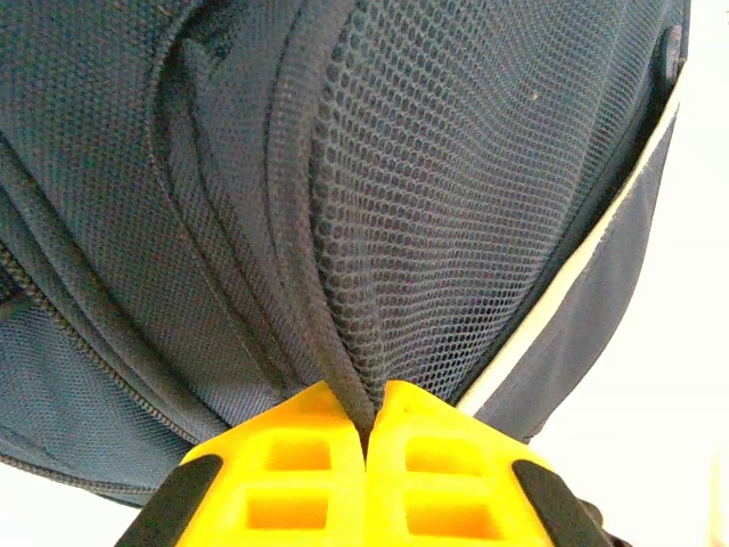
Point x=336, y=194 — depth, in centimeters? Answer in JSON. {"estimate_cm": 6.9}
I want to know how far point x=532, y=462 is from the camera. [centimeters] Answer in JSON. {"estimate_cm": 6.4}
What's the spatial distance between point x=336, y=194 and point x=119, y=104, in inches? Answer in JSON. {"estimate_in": 1.7}
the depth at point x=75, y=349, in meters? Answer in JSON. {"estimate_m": 0.098}
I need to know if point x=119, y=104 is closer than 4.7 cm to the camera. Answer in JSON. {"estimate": false}
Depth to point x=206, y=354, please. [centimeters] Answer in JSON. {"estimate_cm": 10.3}
